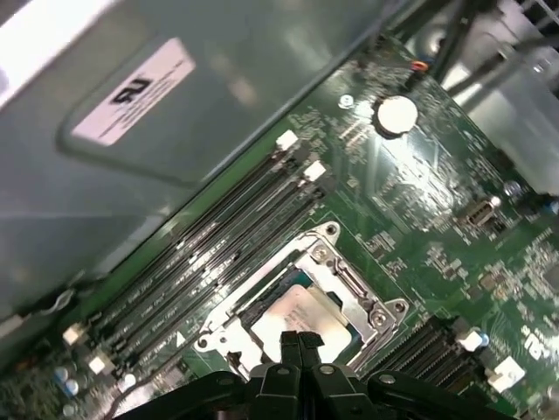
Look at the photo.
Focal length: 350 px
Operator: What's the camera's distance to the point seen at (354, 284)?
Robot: 0.183 m
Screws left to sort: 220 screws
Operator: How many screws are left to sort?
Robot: 220 screws
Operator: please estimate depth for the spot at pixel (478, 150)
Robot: 0.186 m
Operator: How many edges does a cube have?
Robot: 12 edges
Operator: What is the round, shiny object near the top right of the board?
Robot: It looks like a coin cell battery.
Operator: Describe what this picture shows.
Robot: A black gripper is positioned over a processor in its socket on a green computer motherboard, with memory slots and a grey metal housing nearby.
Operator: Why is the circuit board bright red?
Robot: The circuit board is actually green, not red.
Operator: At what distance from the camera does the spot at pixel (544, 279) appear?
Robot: 0.186 m
